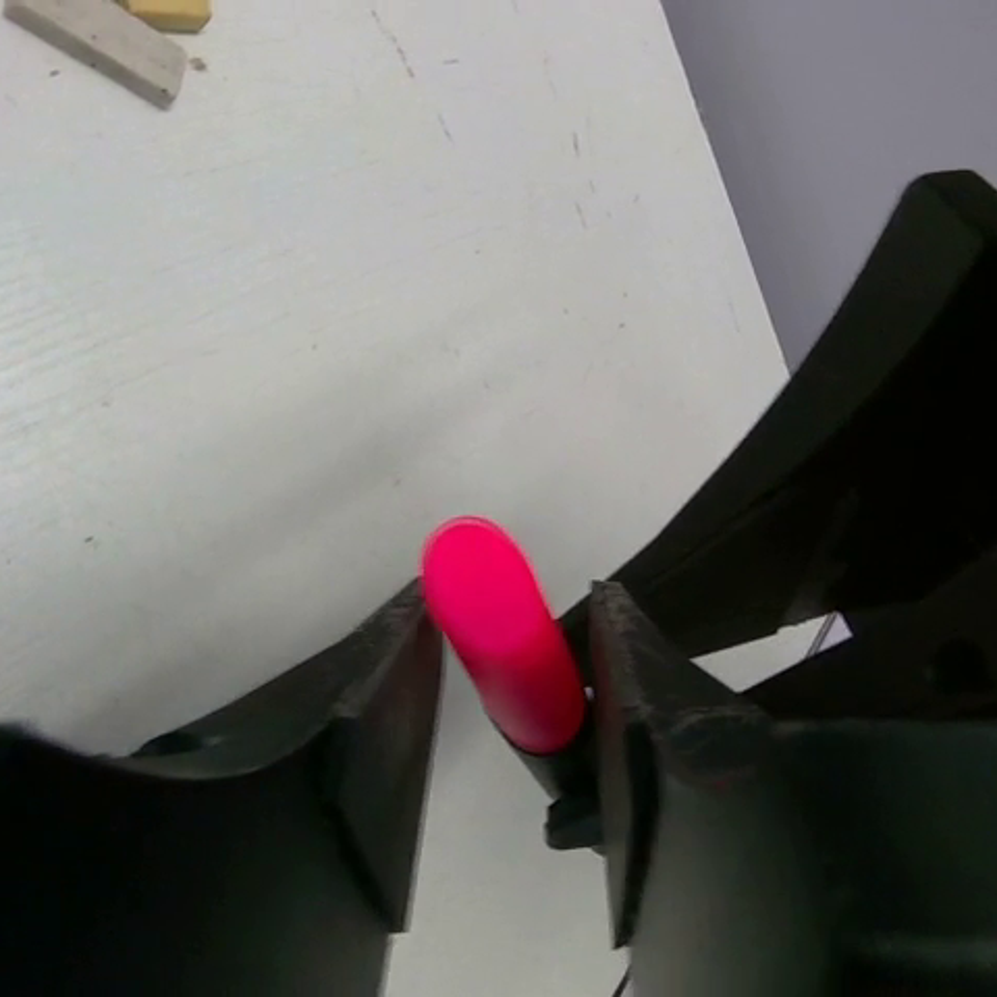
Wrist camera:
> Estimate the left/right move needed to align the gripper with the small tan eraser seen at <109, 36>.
0.147 m left
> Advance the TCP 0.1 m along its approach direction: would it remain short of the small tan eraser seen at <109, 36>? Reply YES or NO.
YES
